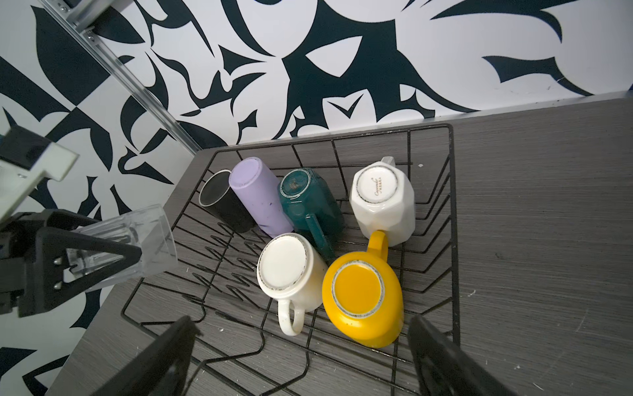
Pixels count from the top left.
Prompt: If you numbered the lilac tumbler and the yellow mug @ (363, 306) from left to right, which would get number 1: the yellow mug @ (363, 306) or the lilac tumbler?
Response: the lilac tumbler

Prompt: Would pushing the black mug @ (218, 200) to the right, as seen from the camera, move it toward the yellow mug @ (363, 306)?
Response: yes

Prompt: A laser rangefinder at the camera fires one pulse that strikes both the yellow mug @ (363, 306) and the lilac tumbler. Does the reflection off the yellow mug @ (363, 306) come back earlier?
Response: yes

